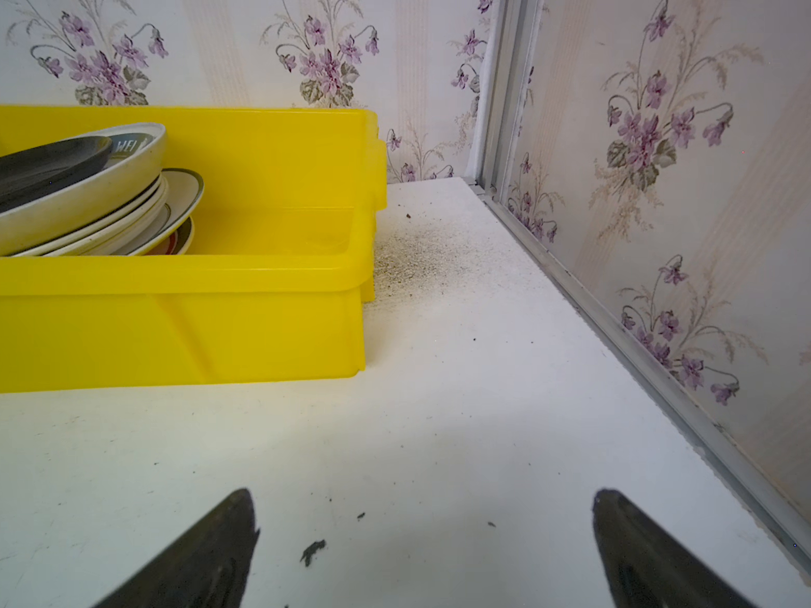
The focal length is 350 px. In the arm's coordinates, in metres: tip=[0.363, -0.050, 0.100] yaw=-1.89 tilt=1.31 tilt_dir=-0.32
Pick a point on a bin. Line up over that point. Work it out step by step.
Bin: at (133, 328)
Spot straight below the gripper: (413, 594)
Offset right in the image: about -0.151 m
Offset up in the image: about 0.097 m
Image right, in the arm's axes = (cos(yaw), sin(yaw)) = (cos(-1.89), sin(-1.89)) = (-0.314, -0.949)
Image up, in the arm's axes = (-sin(yaw), cos(yaw)) = (0.949, -0.314)
Move = offset right * image right + offset up * image up = -0.151 * (-0.314, -0.949) + 0.097 * (0.949, -0.314) = (0.139, 0.113) m
Target = tip + move = (0.363, -0.050) + (0.139, 0.113) = (0.502, 0.063) m
Length of the move = sqrt(0.139^2 + 0.113^2) = 0.179 m
Lined up to begin with (within 0.02 m)? 0.179 >= 0.02, so no
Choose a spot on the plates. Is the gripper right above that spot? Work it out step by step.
Plates: at (44, 204)
Spot straight below the gripper: (413, 594)
Offset right in the image: about -0.205 m
Offset up in the image: about 0.144 m
Image right, in the arm's axes = (cos(yaw), sin(yaw)) = (cos(-1.89), sin(-1.89)) = (-0.314, -0.949)
Image up, in the arm's axes = (-sin(yaw), cos(yaw)) = (0.949, -0.314)
Move = offset right * image right + offset up * image up = -0.205 * (-0.314, -0.949) + 0.144 * (0.949, -0.314) = (0.201, 0.149) m
Target = tip + move = (0.363, -0.050) + (0.201, 0.149) = (0.564, 0.099) m
Length of the move = sqrt(0.201^2 + 0.149^2) = 0.250 m
Lined up (within 0.02 m)? 0.250 >= 0.02, so no
